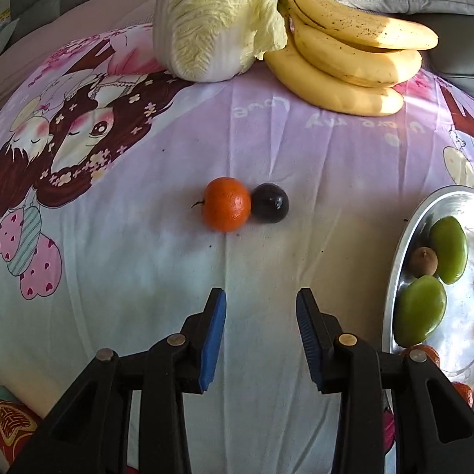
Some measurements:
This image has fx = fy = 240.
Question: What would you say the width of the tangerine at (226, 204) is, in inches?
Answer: 1.2 in.

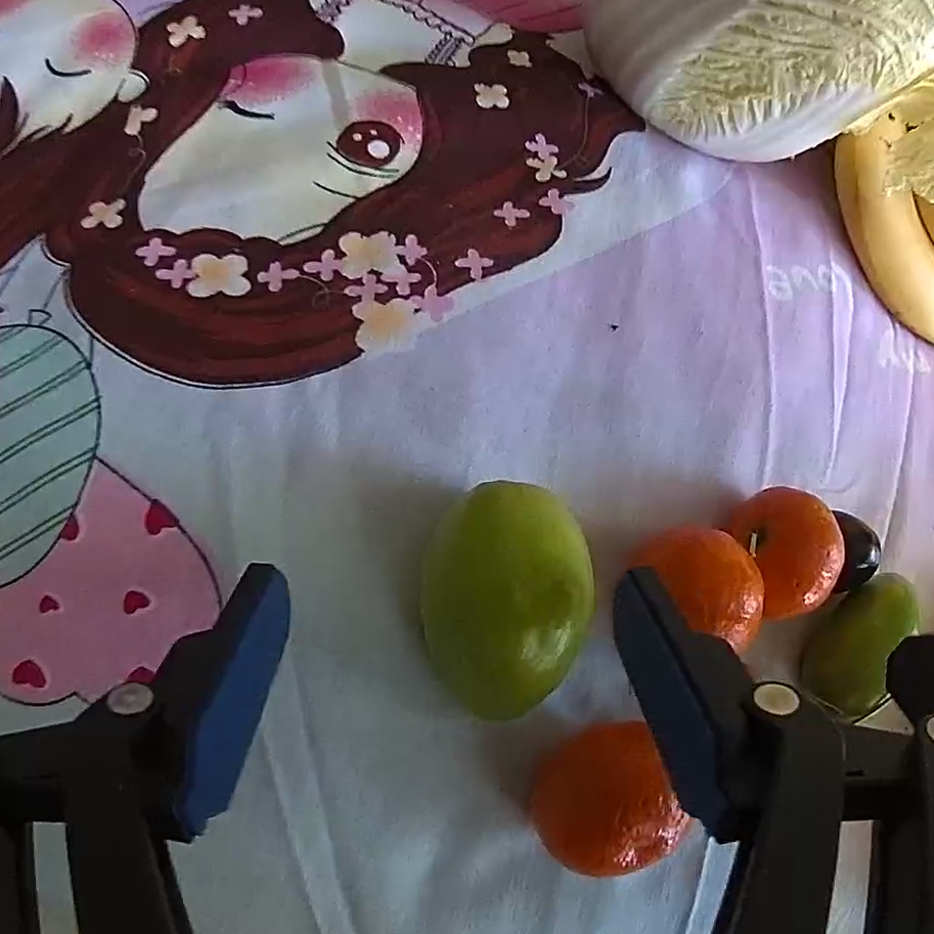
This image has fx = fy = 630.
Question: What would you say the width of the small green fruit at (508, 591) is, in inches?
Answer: 1.5 in.

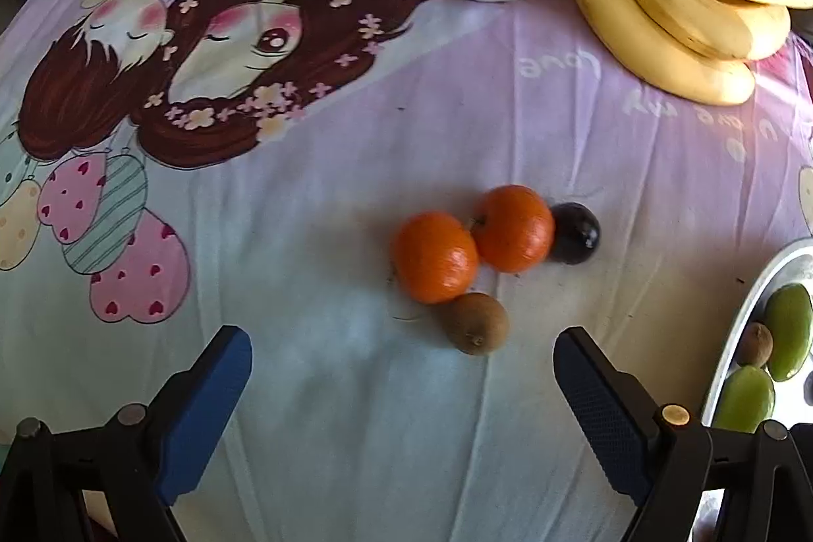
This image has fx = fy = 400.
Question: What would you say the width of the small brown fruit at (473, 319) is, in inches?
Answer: 1.0 in.

